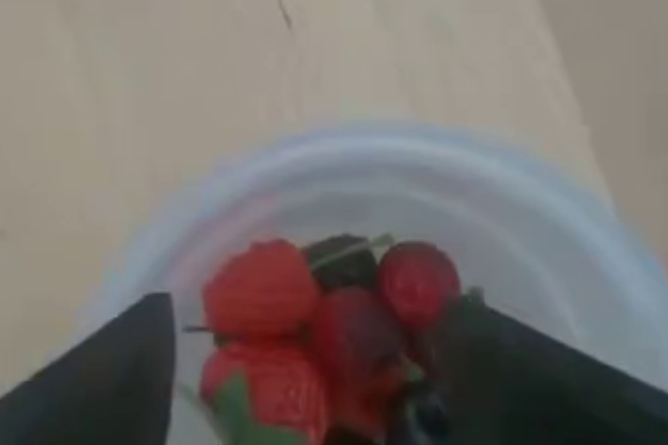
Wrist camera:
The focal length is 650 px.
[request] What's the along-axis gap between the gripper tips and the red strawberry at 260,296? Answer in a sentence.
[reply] The fingertips would draw level with the red strawberry at 260,296 after a forward move of 0.9 cm.
